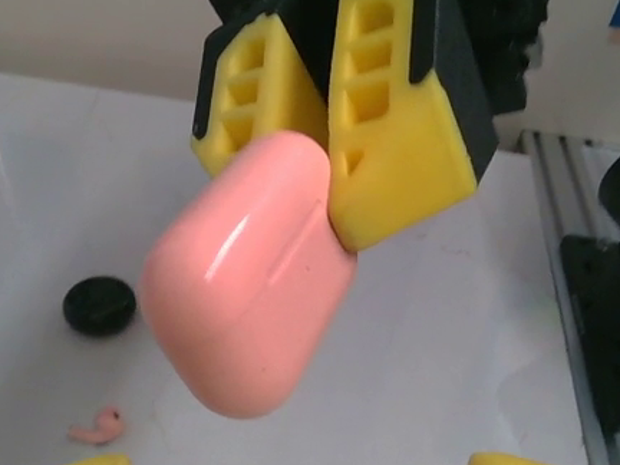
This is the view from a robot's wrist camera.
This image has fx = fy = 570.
> Tell me the distance from the camera to the point at (478,345). (in centimetres) Roughly is fine.
About 40 cm
> I need to know: is the point at (537,293) nearer the camera than the point at (170,48) is? Yes or no?
Yes
> Which is farther from the spot the photo was taken from, the point at (292,373) or the point at (378,346)?
The point at (378,346)
> Estimate the camera's range to the point at (228,172). (in centimetres) Roughly is fine.
About 11 cm
> Is the point at (151,257) more than 20 cm from where the picture was taken? Yes or no?
No
> Measure how far the point at (292,373) and the point at (228,172) are from each other. (in centimetres) Roughly is fine.
About 4 cm
